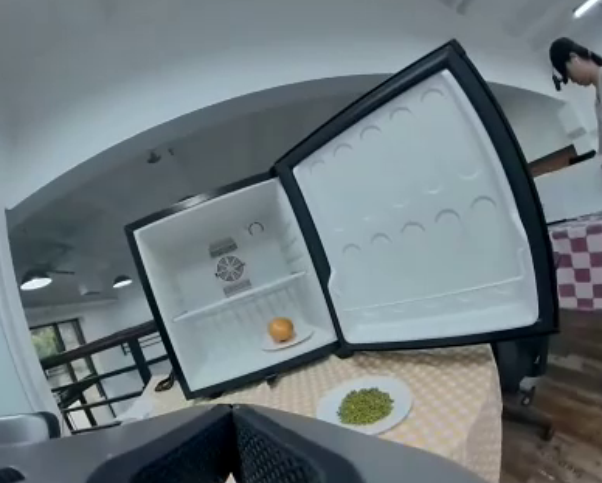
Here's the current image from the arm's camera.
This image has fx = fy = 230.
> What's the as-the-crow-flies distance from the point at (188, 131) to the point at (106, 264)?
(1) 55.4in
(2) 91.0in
2
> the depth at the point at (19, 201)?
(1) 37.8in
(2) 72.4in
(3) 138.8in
1
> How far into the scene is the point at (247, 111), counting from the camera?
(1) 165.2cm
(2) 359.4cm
1
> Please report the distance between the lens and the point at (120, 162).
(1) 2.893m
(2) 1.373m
2
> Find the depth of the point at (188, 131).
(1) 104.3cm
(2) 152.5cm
2
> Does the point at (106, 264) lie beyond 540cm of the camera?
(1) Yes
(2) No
2
